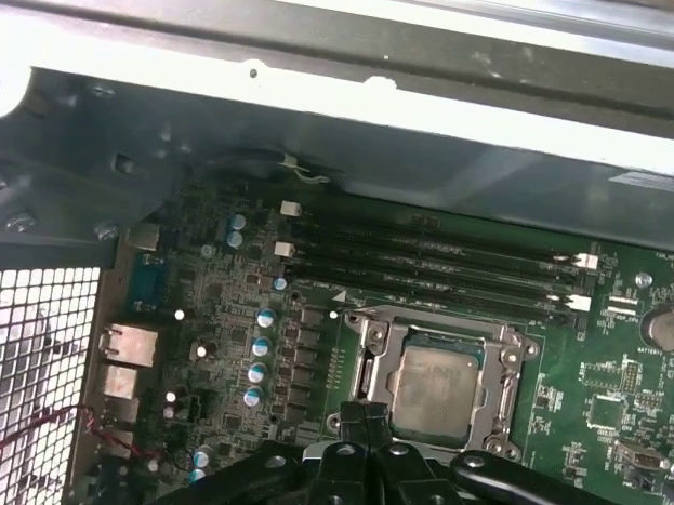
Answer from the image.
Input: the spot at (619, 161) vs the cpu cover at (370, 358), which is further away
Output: the cpu cover at (370, 358)
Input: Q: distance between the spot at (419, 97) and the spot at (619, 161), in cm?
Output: around 3.8 cm
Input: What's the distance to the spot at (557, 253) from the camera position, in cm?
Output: around 22.2 cm
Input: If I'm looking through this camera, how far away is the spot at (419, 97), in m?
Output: around 0.077 m
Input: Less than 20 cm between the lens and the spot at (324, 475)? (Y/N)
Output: Y
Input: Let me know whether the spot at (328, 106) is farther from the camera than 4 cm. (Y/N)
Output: Y
